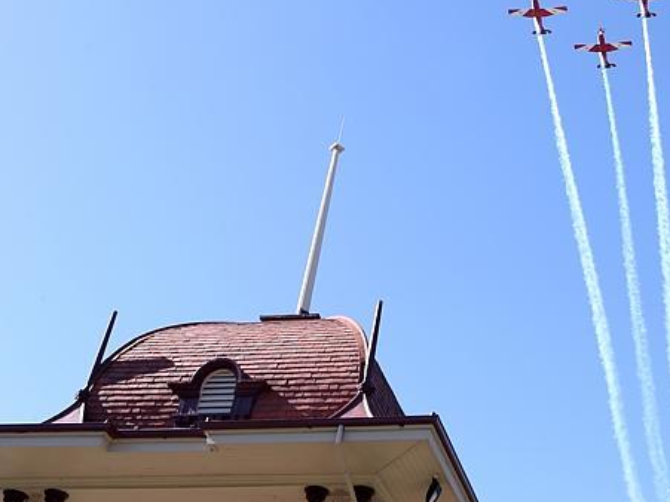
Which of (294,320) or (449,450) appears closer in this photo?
(449,450)

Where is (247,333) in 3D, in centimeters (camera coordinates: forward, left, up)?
(2147, 179, -169)

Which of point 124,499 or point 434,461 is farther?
point 124,499

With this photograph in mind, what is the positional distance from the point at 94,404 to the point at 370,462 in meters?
5.92

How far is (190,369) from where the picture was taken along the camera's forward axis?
2035 cm

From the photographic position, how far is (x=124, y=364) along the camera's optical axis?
2105cm

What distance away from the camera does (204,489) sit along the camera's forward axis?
19.1 metres

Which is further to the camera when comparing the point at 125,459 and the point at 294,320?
the point at 294,320

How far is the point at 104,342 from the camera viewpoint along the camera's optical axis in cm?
2123

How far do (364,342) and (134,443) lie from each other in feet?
15.4

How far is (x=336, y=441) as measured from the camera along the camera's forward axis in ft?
55.2

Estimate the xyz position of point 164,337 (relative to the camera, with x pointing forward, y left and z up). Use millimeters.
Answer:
(21964, 3572, -1821)

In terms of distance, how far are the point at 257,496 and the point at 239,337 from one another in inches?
137

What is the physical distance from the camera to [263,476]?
60.7 ft

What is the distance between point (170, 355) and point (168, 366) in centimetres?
41

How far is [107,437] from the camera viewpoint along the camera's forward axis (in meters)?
18.3

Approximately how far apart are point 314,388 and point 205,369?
7.24ft

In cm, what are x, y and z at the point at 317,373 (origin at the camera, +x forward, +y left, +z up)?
(1934, 33, -227)

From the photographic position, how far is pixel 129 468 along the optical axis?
19.0m

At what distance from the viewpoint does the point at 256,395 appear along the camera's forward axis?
19044 mm

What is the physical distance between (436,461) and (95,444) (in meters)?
5.97
